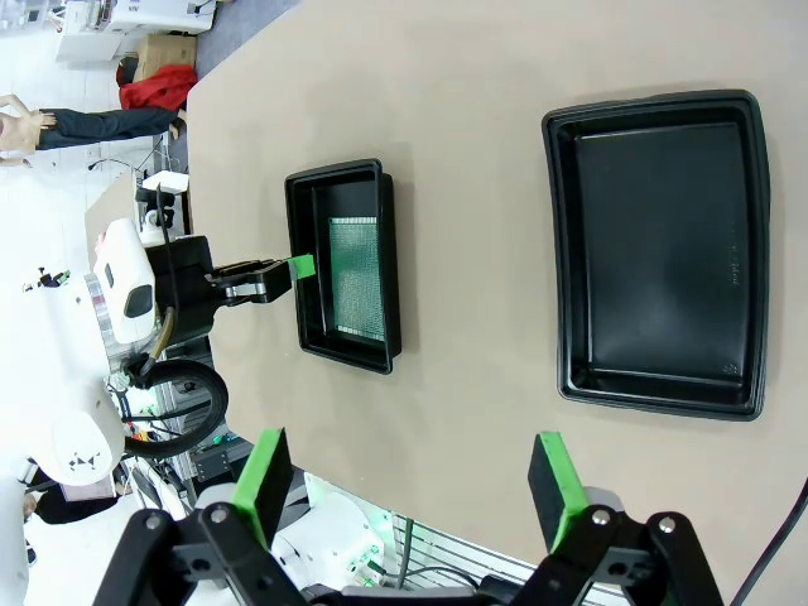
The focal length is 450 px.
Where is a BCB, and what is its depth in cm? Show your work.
Pixel: (355, 277)
Endpoints: (353, 218), (360, 336)
Apparent span = √((360 − 353)² + (336 − 218)²) = 118 px
Real span ≈ 11.9 cm
Depth = focal length × real span ÷ apparent span = 450 × 11.9 ÷ 118 = 45.4 cm
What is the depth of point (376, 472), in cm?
49.1
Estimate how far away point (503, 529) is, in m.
0.39
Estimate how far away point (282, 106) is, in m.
0.48
